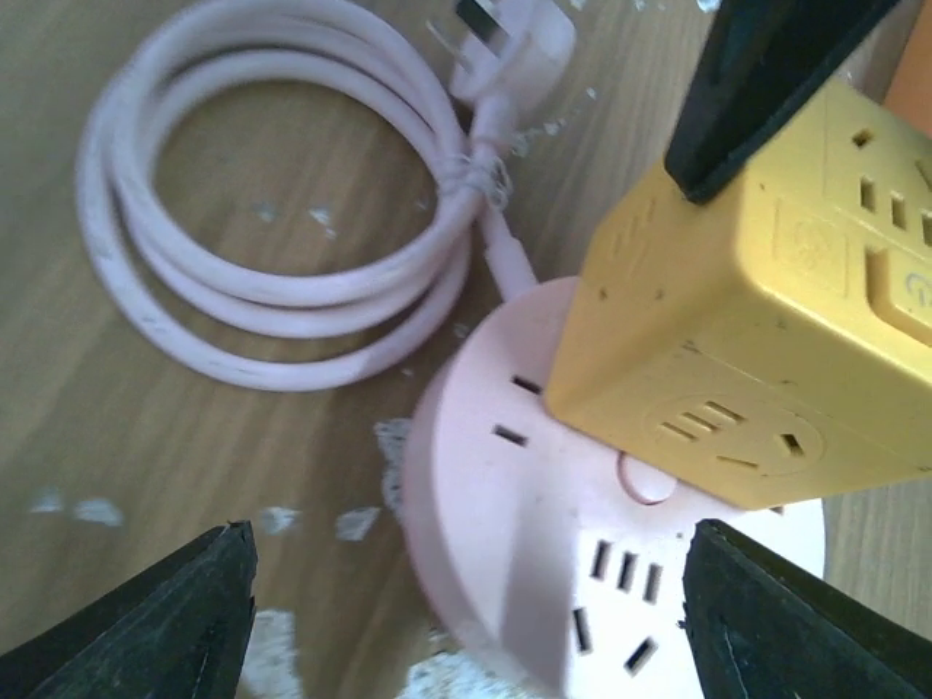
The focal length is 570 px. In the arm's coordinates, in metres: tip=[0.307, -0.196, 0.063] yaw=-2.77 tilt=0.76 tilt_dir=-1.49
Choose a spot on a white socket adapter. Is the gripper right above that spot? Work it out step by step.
White socket adapter: pixel (548, 567)
Spot straight below the gripper: (446, 554)
Gap right in the picture ≈ 0.021 m
Gap up in the picture ≈ -0.003 m
Picture right, in the arm's axes = (cos(yaw), sin(yaw)) = (cos(-2.77), sin(-2.77)) = (-0.932, -0.363)
Picture up, in the arm's axes = (-sin(yaw), cos(yaw)) = (0.363, -0.932)
Move = gap right * picture right + gap up * picture up = 0.021 * (-0.932, -0.363) + (-0.003) * (0.363, -0.932) = (-0.021, -0.005) m
Target = tip + move = (0.307, -0.196) + (-0.021, -0.005) = (0.286, -0.201) m
Length of the move = sqrt((-0.021)^2 + (-0.005)^2) = 0.022 m
Lined up (within 0.02 m)? 0.022 >= 0.02, so no
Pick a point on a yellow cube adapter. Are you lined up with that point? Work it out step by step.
Yellow cube adapter: pixel (746, 345)
Spot straight below the gripper: (446, 554)
Gap right in the picture ≈ 0.036 m
Gap up in the picture ≈ 0.031 m
Picture right, in the arm's axes = (cos(yaw), sin(yaw)) = (cos(-2.77), sin(-2.77)) = (-0.932, -0.363)
Picture up, in the arm's axes = (-sin(yaw), cos(yaw)) = (0.363, -0.932)
Move = gap right * picture right + gap up * picture up = 0.036 * (-0.932, -0.363) + 0.031 * (0.363, -0.932) = (-0.022, -0.042) m
Target = tip + move = (0.307, -0.196) + (-0.022, -0.042) = (0.285, -0.238) m
Length of the move = sqrt((-0.022)^2 + (-0.042)^2) = 0.047 m
Lined up (within 0.02 m)? 0.047 >= 0.02, so no
